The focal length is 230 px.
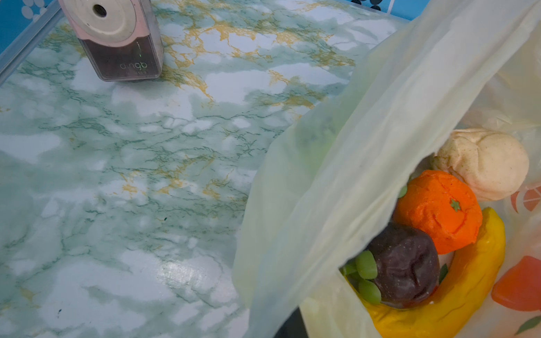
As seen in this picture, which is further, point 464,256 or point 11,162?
point 11,162

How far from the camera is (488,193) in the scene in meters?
0.200

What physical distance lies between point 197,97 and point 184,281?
174 mm

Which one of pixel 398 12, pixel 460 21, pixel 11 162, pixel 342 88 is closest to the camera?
pixel 460 21

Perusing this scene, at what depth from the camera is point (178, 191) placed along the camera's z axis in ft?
0.722

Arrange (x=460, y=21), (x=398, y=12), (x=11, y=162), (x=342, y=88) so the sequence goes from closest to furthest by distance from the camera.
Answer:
(x=460, y=21)
(x=11, y=162)
(x=342, y=88)
(x=398, y=12)

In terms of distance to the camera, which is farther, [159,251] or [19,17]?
[19,17]

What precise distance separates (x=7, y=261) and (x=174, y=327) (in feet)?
0.446

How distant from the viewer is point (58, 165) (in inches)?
8.58

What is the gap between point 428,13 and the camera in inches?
3.33

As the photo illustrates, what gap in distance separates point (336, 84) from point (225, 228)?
0.208m

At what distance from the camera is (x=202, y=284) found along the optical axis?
19.4 centimetres

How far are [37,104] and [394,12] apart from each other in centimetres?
49.3

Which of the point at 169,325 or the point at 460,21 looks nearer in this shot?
the point at 460,21

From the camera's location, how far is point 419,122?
0.071 m

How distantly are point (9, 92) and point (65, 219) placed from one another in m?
0.143

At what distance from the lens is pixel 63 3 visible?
184 mm

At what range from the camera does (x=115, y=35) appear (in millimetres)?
203

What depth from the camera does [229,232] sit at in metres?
0.211

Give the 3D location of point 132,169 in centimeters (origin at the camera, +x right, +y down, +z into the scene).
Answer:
(-12.8, 0.0, 22.4)

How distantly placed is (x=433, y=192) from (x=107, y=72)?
31.1cm

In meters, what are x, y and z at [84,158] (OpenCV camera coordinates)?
(-0.171, -0.009, 0.223)

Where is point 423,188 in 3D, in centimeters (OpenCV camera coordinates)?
(13.2, 1.6, 19.5)
